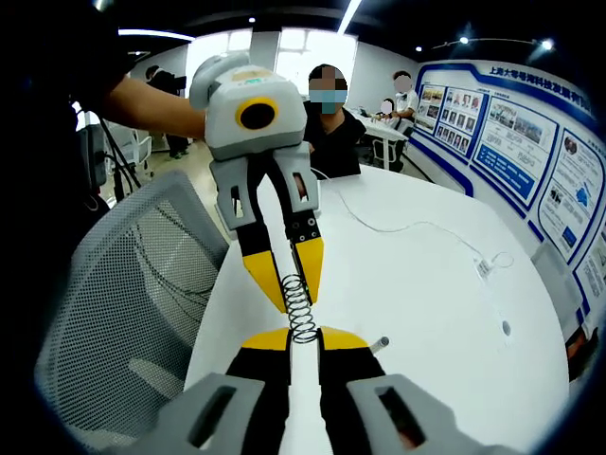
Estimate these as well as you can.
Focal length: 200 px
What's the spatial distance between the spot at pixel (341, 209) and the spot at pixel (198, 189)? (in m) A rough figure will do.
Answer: Approx. 1.94 m
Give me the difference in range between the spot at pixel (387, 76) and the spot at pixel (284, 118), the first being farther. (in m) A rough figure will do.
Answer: Approx. 2.98 m
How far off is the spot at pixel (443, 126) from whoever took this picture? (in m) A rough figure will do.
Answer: Approx. 2.46 m
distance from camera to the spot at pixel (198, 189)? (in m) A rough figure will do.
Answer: Approx. 1.89 m
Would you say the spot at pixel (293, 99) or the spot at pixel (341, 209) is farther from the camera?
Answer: The spot at pixel (341, 209)
